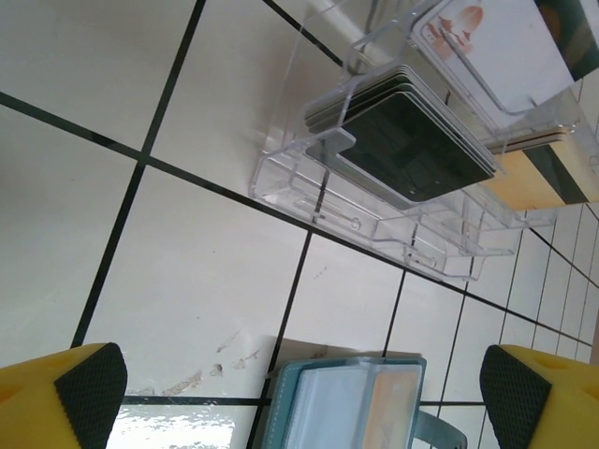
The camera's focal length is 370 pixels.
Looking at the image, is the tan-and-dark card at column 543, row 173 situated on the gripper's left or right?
Confirmed: right.
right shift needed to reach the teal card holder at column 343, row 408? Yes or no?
Yes.
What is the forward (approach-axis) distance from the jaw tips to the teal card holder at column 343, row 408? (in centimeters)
Approximately 8.1 centimeters.
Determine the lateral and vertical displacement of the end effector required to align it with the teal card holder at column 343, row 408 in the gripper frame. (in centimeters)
Go 2.5 centimeters to the right and 12.4 centimeters down.
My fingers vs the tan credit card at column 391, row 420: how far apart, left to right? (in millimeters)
Probably 65 millimeters to the right.
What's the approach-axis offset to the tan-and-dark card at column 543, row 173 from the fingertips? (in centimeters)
Around 13.7 centimeters forward.
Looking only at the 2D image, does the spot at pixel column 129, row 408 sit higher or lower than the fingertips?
In the 2D image, the spot at pixel column 129, row 408 appears lower than the fingertips.
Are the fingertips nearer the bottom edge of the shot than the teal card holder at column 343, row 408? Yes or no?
No.
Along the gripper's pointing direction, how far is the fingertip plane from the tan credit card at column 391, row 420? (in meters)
The tan credit card at column 391, row 420: 0.104 meters.
